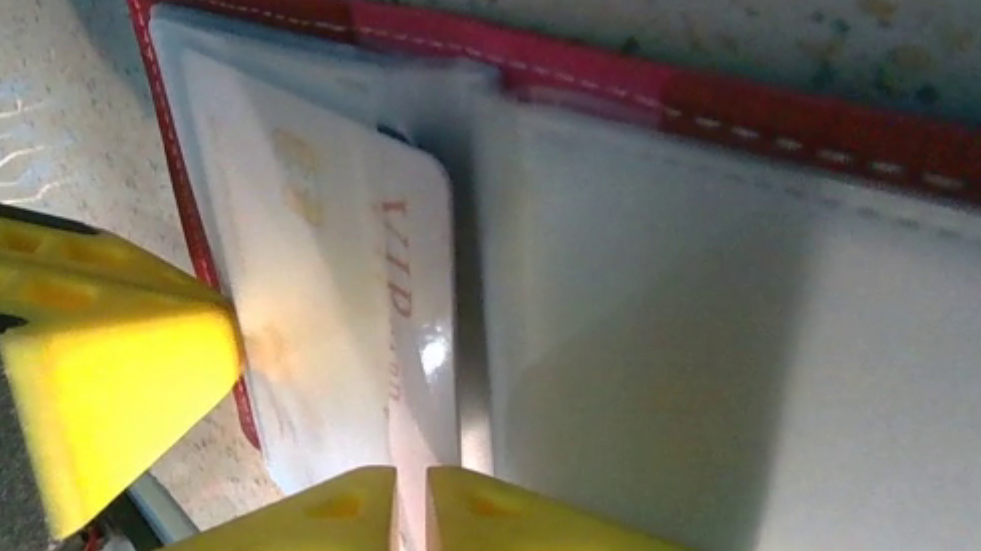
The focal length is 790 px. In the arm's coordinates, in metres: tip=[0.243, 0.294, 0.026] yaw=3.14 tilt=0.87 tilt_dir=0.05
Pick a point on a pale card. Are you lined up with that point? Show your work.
Pale card: at (338, 267)
Spot straight below the gripper: (512, 437)
Offset right in the image ~ -0.018 m
Offset up in the image ~ 0.023 m
Image right, in the arm's axes = (cos(yaw), sin(yaw)) = (cos(3.14), sin(3.14)) = (-1.000, 0.002)
Image up, in the arm's axes = (-sin(yaw), cos(yaw)) = (-0.002, -1.000)
Move = offset right * image right + offset up * image up = -0.018 * (-1.000, 0.002) + 0.023 * (-0.002, -1.000) = (0.018, -0.023) m
New position = tip + move = (0.243, 0.294) + (0.018, -0.023) = (0.261, 0.271) m
Length of the move = sqrt(0.018**2 + (-0.023)**2) = 0.029 m
Lined up (within 0.02 m)? 0.029 >= 0.02, so no
